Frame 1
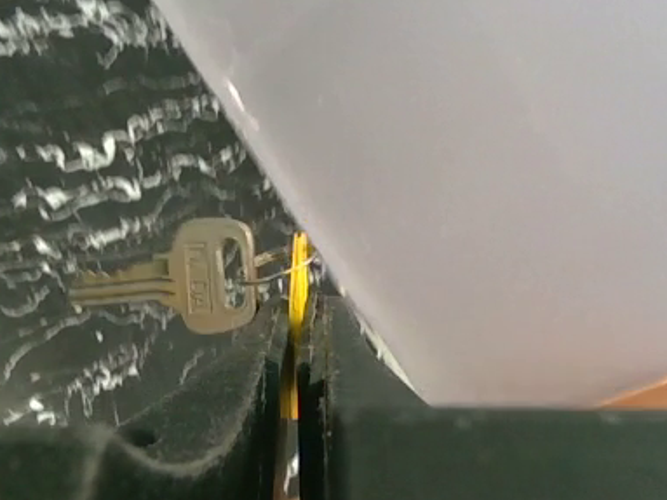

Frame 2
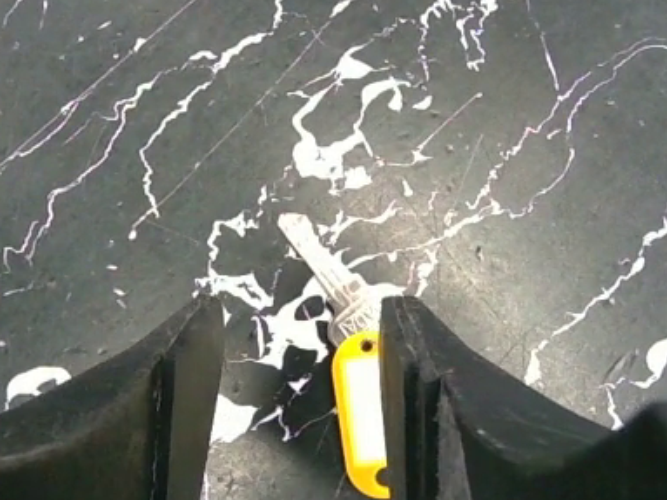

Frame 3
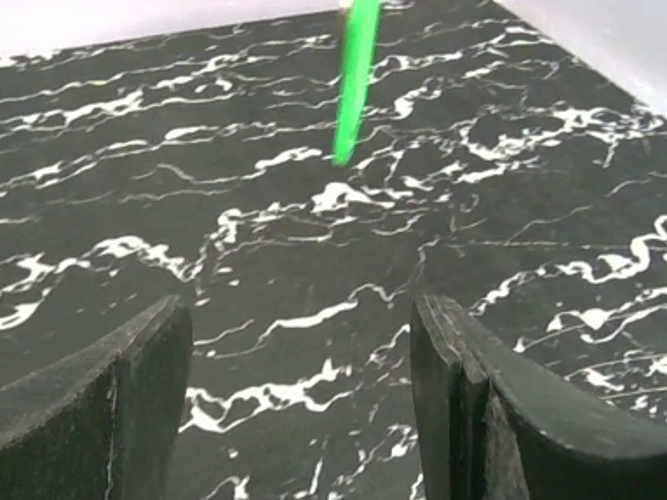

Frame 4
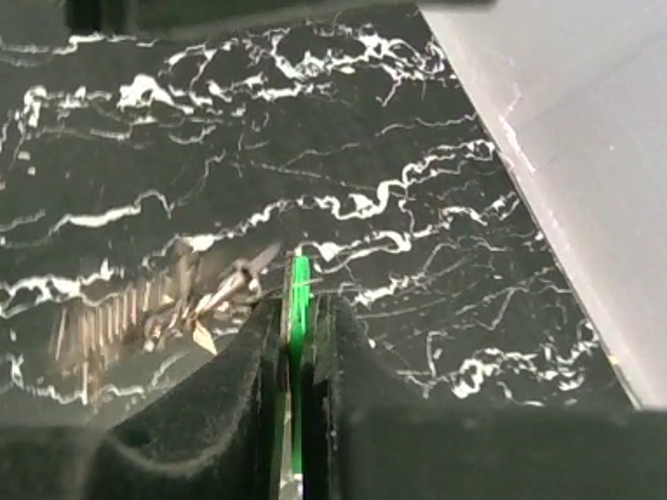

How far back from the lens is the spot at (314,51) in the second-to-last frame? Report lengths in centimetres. 62.7 cm.
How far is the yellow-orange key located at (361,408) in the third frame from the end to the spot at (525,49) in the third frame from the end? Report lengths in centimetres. 11.8 cm.
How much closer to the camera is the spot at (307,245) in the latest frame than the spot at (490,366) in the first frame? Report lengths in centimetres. 20.8 cm.
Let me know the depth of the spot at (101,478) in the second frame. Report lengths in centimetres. 7.5 cm.
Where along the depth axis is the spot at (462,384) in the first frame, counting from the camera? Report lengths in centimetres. 77.0 cm.
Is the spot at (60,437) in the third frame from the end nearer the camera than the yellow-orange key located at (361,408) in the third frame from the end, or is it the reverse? The spot at (60,437) in the third frame from the end.
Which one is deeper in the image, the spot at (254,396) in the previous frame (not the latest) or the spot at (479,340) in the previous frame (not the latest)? The spot at (254,396) in the previous frame (not the latest).
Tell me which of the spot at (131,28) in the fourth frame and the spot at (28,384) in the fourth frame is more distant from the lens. The spot at (28,384) in the fourth frame.
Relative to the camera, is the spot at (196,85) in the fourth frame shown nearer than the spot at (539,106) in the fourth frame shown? Yes.
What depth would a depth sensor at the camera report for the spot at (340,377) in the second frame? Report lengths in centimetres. 19.5 cm.
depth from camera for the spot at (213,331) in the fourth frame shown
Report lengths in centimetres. 47.2 cm.
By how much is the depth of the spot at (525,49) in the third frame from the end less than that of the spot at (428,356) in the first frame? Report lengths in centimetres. 57.0 cm.
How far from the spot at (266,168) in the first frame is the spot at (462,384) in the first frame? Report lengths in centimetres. 32.6 cm.
